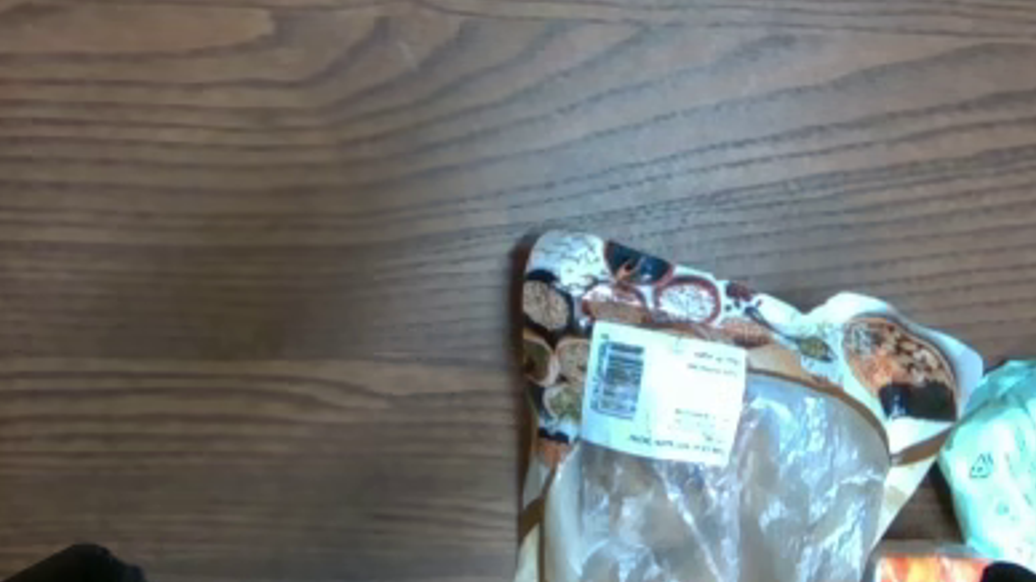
For my lab report, what is the width of the white barcode label seen at x=666, y=380? Reply in plain English. -> Around 4.8 cm across.
What's the camera's distance to the white barcode label seen at x=666, y=380? Reply in plain English. -> Roughly 27.0 cm from the viewpoint.
